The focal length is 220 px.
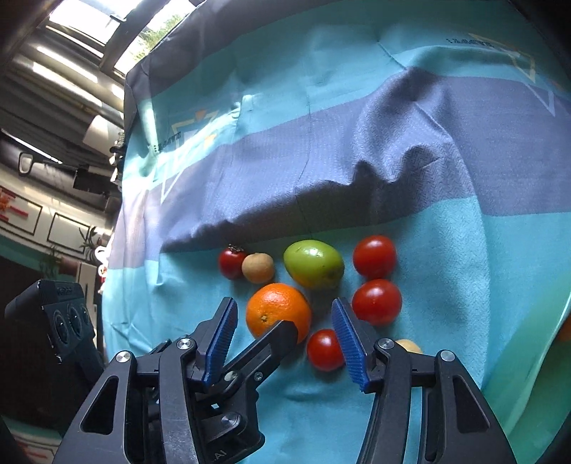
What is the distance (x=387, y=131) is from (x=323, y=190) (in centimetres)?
7.1

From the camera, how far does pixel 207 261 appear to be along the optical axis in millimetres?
215

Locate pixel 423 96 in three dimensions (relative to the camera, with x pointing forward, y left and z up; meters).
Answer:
(0.138, -0.128, 0.137)

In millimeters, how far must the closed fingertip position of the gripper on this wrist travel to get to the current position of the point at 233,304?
34

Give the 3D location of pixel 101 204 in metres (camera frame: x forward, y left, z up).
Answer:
(1.727, 1.965, 0.436)

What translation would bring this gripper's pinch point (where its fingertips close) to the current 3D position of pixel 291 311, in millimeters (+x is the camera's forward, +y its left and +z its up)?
(1, -3, -4)

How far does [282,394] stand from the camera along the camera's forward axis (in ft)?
0.47

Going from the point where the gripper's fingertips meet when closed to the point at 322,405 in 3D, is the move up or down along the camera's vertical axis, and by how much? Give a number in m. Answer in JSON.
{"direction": "down", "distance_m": 0.079}

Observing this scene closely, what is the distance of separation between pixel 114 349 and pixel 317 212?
0.47 metres

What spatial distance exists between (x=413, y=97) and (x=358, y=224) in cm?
13.7

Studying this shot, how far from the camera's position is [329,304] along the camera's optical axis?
15.1 cm

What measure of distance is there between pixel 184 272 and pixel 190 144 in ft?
0.83

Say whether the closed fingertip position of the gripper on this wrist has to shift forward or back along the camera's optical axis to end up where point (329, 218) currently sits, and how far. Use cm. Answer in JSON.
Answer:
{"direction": "forward", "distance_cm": 2.6}

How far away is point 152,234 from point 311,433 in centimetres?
32.9

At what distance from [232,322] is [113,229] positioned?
250.3 cm

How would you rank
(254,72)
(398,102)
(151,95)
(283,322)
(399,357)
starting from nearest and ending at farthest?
(399,357), (283,322), (398,102), (254,72), (151,95)

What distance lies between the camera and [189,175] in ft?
1.01

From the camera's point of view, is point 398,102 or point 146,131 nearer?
point 398,102

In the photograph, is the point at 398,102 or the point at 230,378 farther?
the point at 398,102

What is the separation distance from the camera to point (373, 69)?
0.605ft

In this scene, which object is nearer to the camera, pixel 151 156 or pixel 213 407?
pixel 213 407

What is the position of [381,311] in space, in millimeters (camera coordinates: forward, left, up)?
(109, -53, -37)

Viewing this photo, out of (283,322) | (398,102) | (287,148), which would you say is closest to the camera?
(283,322)

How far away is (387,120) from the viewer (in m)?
0.14

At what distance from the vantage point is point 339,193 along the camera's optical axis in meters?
0.14

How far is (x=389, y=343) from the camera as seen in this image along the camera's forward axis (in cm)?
7.5

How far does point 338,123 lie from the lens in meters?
0.19
